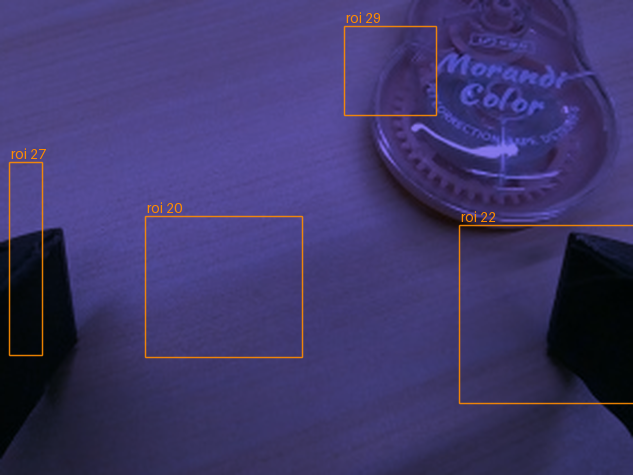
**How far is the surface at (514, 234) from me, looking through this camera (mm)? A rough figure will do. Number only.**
111

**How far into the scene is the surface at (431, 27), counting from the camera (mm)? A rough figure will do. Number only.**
121

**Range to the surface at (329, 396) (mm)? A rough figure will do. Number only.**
93

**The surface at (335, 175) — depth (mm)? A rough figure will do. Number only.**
114

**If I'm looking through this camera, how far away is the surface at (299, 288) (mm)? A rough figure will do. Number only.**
102

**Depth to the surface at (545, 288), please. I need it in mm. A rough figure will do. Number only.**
106

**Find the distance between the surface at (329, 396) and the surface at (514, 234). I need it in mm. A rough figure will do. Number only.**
54

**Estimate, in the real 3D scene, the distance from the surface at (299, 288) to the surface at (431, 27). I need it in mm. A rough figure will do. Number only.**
71

